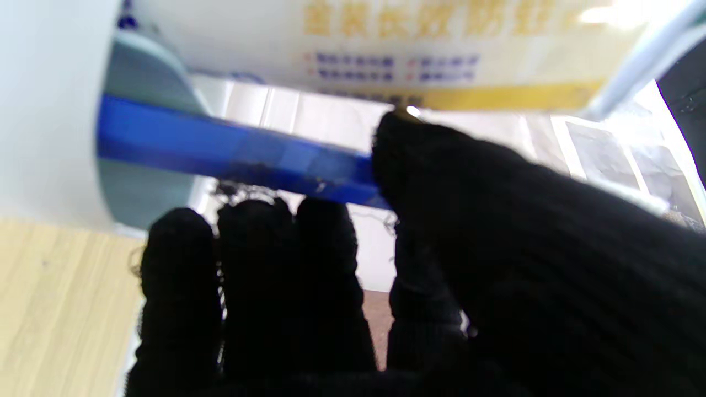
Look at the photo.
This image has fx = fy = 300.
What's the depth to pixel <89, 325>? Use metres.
0.247 m

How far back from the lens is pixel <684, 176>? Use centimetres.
66.5 cm

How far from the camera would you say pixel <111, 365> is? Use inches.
11.6 in

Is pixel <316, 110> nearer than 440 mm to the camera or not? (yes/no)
No

